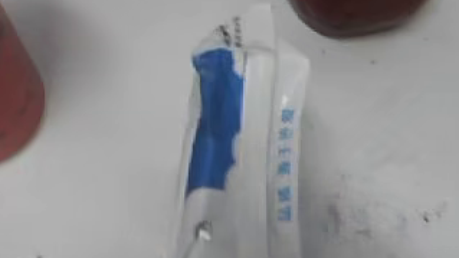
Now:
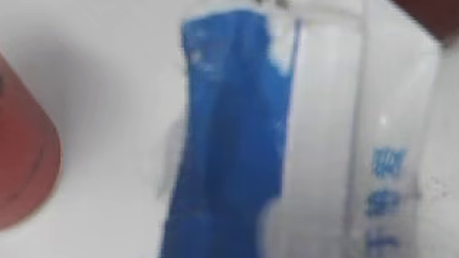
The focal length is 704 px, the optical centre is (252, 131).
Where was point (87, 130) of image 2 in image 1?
[70, 81]
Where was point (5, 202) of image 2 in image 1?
out of view
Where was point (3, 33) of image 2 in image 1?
out of view
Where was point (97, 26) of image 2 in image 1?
out of view
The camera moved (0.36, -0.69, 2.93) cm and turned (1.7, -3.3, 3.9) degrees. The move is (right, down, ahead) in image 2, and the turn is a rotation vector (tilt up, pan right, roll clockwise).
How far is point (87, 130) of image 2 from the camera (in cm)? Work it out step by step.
In image 1: (70, 81)
Lens distortion: small
Corrected for the turn = (70, 81) rotated by (-1.7, 3.3, -3.9) degrees = (111, 113)
Shift in x = 111 - 87 = 24 px
Pixels from centre = 111 - 252 = -141 px
Depth = (focal length × move right - pixels from centre × move ahead) / shift = (704 × 0.36 - (-141) × 2.93) / 24 = (253.44 - (-413.13)) / 24 = 666.57 / 24 = 27.8 cm
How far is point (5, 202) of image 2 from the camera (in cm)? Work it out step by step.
In image 1: out of view, so can't triangulate
Estimated depth ≈ 24.4 cm
